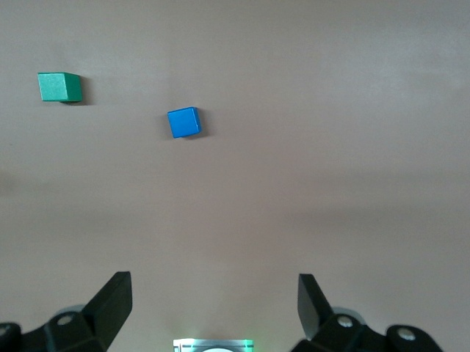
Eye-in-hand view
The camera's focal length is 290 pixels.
**Question:** Checking: how far is the blue cube from my camera right now? In mm, please.
**Answer:** 524

**Question:** I'm wondering whether the blue cube is less wide than 40 mm. Yes or no?
**Answer:** no

